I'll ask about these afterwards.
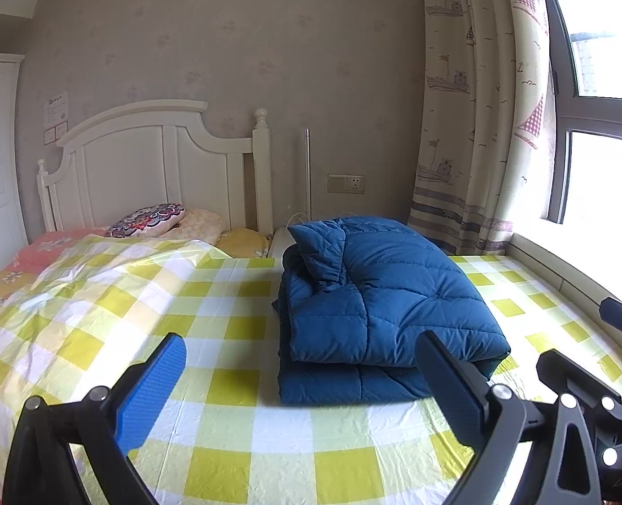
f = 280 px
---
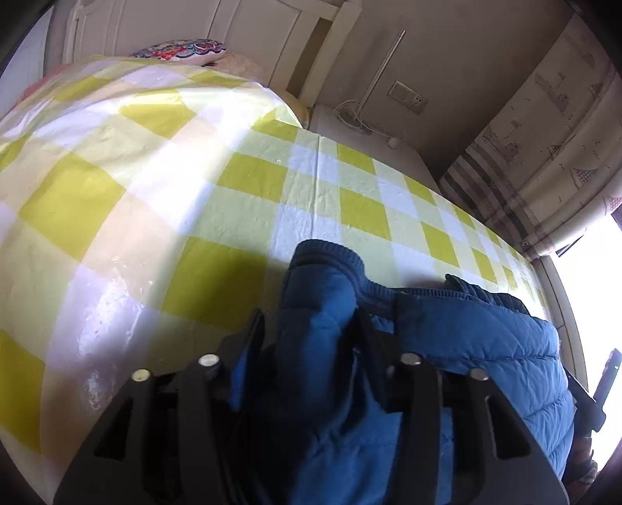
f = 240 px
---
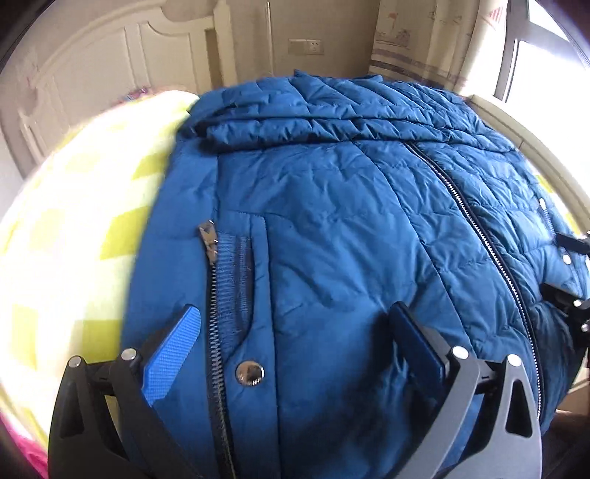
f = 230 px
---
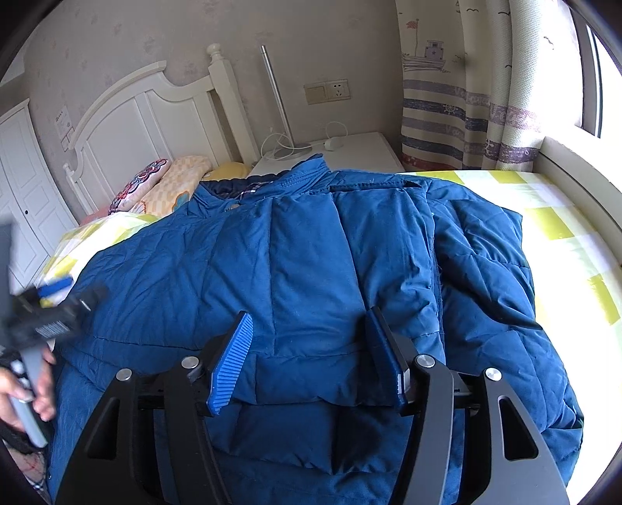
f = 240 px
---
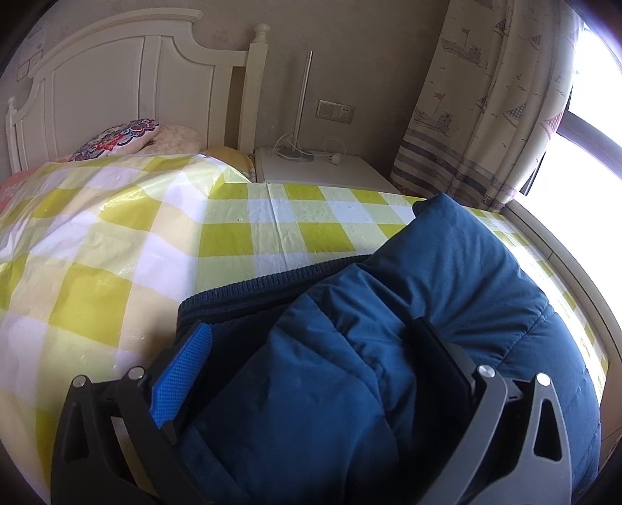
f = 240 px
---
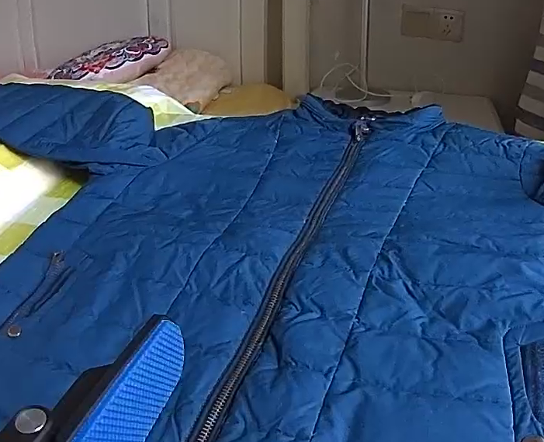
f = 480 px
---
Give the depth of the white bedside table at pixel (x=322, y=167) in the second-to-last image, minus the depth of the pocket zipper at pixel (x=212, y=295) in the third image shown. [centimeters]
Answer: 75.3cm
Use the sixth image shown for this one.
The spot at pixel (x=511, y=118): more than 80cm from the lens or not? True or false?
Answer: True
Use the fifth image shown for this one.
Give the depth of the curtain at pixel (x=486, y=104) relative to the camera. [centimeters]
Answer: 52.7cm
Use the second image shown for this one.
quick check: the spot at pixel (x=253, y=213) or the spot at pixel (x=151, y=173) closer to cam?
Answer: The spot at pixel (x=151, y=173)
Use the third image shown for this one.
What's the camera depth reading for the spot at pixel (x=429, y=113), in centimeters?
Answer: 22.7cm
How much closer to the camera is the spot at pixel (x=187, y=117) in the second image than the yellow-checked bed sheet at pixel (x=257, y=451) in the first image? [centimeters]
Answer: 3.7cm
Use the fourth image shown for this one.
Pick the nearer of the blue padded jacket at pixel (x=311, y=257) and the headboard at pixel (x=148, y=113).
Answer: The blue padded jacket
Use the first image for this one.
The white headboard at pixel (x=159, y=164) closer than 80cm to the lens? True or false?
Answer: False
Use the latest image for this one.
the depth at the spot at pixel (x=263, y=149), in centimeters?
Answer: 56.5cm
